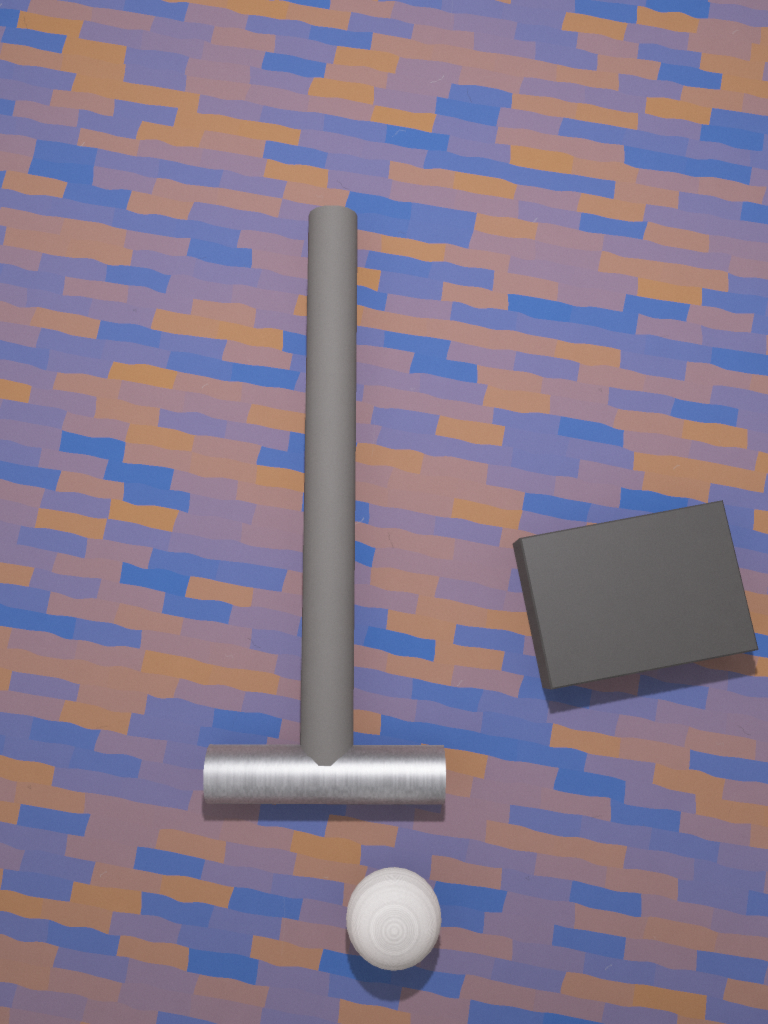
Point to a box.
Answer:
(634,595)

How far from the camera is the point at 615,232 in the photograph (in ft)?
1.66

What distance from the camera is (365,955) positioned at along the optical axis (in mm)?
422

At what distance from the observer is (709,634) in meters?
0.45

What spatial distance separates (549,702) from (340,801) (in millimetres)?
111

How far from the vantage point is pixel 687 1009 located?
17.75 inches

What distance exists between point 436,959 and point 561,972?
2.31 inches

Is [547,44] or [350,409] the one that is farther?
[547,44]

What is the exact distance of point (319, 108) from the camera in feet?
1.69

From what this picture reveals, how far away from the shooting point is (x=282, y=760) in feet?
1.45

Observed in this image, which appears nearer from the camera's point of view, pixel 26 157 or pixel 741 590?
pixel 741 590

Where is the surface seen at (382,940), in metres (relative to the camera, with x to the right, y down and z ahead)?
(-0.001, 0.184, 0.415)

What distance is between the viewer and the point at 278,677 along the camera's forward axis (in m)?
0.47

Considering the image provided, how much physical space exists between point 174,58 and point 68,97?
0.06 metres

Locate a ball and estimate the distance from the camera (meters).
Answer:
(393, 918), 0.416 meters

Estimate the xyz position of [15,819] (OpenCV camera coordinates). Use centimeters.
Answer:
(-17.6, 14.7, 46.3)

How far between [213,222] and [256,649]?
22.2 centimetres

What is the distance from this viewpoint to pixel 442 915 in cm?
45.7
